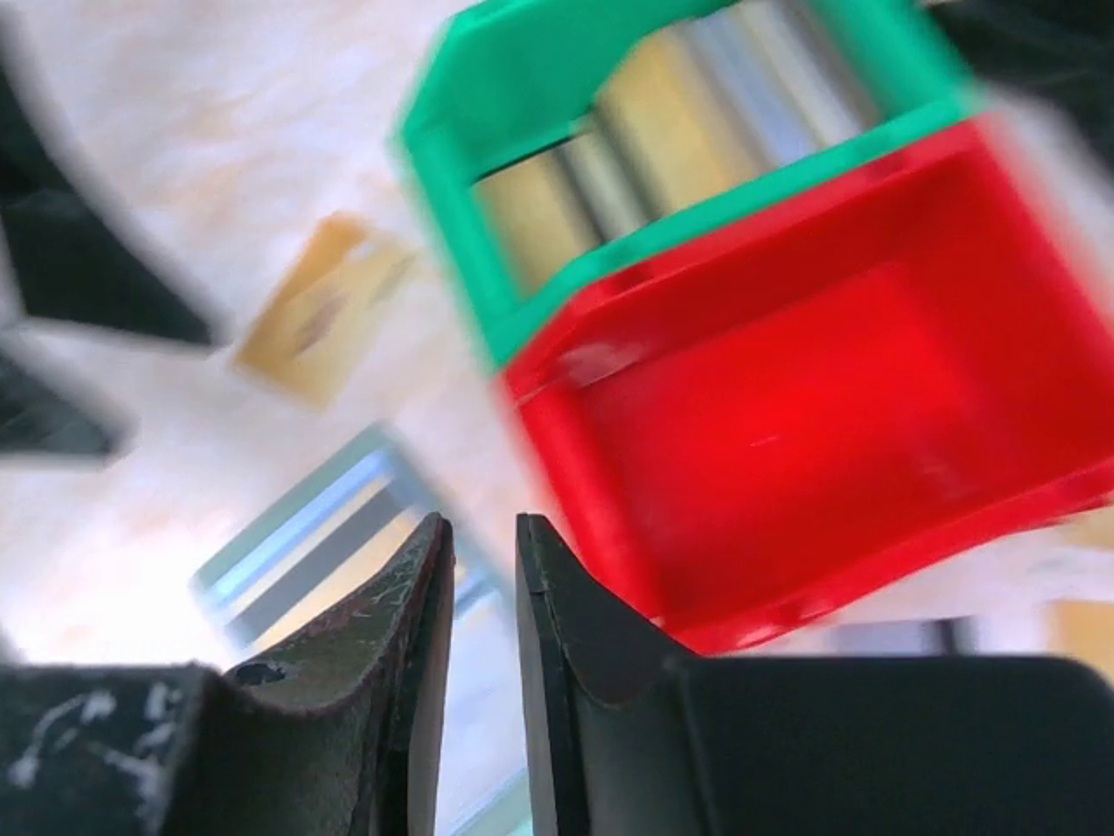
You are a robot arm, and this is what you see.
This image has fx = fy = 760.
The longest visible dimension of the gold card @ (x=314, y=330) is 3.3 inches.
